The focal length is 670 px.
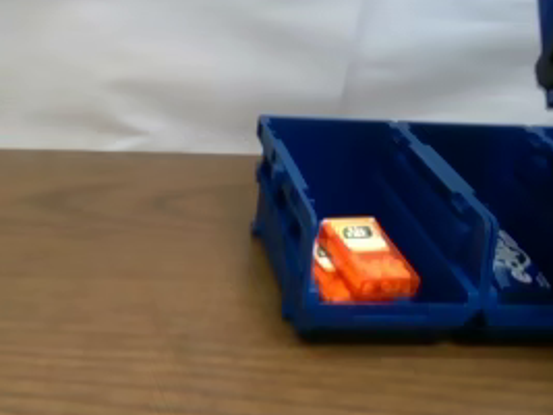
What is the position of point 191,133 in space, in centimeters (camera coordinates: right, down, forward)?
(-7.8, -6.6, 61.2)

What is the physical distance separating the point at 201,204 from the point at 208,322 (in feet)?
0.51

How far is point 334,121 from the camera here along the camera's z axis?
495mm

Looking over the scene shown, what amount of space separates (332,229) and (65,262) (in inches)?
6.87

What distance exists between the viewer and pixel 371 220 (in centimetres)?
42.8

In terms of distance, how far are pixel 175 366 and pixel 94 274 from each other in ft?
0.33

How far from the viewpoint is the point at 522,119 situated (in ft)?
2.21

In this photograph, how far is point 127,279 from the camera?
0.43 m

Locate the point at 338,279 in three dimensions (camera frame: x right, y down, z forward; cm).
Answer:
(3.4, 4.2, 40.3)

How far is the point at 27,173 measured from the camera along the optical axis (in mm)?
545

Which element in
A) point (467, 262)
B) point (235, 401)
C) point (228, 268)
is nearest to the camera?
point (235, 401)

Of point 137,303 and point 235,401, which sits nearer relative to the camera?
point 235,401

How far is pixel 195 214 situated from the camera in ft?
1.71

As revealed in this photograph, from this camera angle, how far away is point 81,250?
45.3 cm

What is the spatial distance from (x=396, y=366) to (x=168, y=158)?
30.2 centimetres

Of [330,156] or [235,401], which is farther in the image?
[330,156]

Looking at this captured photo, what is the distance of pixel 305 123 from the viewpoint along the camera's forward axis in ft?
1.61

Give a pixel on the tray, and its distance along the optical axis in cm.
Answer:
[481,310], 39.2 cm
